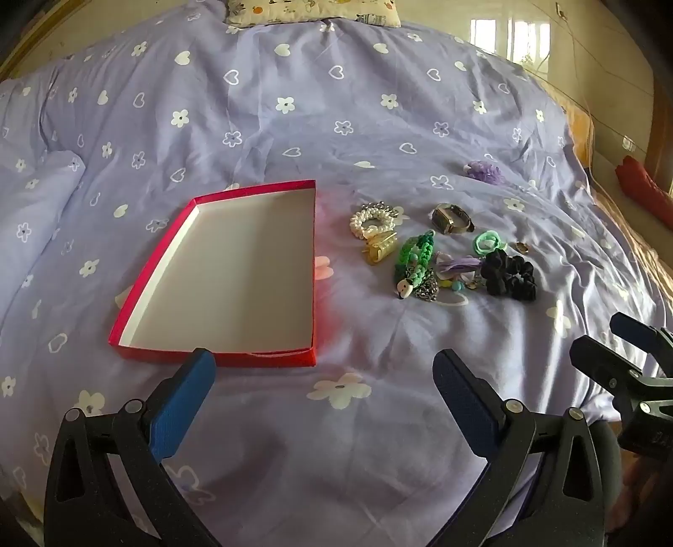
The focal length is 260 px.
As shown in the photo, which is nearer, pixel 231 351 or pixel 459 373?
pixel 459 373

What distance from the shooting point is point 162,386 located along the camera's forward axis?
7.3cm

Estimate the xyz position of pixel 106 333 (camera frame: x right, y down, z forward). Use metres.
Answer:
(-0.253, 0.065, 0.217)

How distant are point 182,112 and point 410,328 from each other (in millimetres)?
604

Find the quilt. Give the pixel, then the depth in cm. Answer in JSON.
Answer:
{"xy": [337, 105], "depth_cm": 50.1}

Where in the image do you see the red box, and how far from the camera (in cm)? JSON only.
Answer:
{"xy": [126, 333], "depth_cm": 21.5}

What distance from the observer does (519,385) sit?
152mm

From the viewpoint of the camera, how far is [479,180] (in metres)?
0.420

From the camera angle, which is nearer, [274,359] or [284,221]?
[274,359]

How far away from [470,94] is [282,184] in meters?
0.554

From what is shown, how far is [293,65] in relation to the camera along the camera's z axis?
0.442 meters

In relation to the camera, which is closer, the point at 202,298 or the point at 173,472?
the point at 173,472

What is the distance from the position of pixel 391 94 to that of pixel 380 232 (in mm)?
432

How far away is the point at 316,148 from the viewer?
47.4 centimetres

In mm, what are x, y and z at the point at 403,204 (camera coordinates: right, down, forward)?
(115, -106, 357)

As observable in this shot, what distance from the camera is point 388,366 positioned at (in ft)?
0.616

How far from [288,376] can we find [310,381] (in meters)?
0.017

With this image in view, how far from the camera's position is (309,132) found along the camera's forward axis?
50.2 centimetres

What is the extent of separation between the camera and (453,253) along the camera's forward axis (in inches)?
11.23
